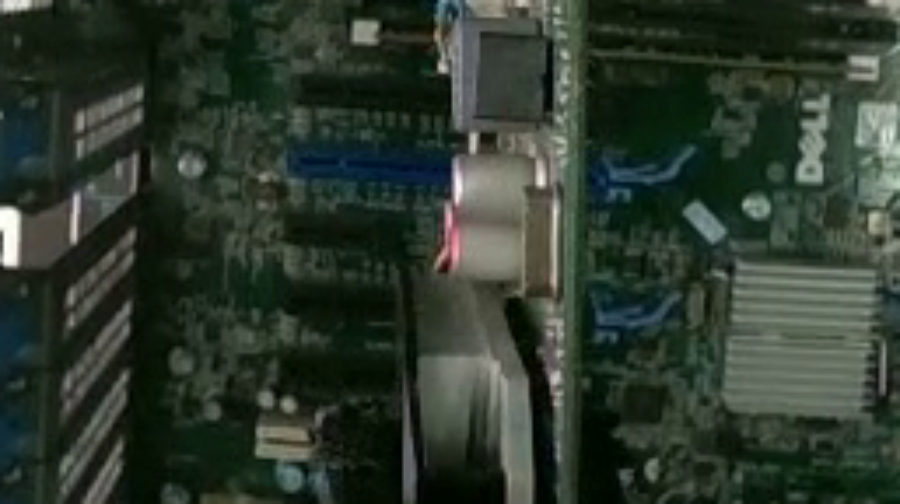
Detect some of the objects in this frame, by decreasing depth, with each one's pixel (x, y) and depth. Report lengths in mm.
- blue plastic part: [306, 162], 403 mm
- silver heat sink: [803, 341], 401 mm
- blue plastic part: [618, 320], 401 mm
- blue plastic part: [611, 180], 400 mm

